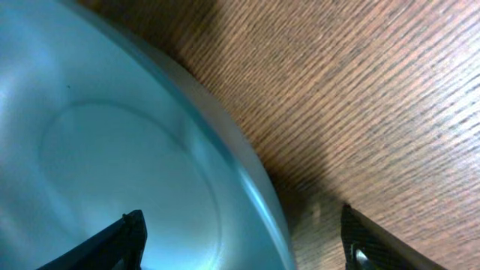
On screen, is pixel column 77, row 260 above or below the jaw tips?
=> below
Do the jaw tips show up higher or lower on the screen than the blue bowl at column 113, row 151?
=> lower
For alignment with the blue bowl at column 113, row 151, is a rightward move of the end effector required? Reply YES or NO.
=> NO
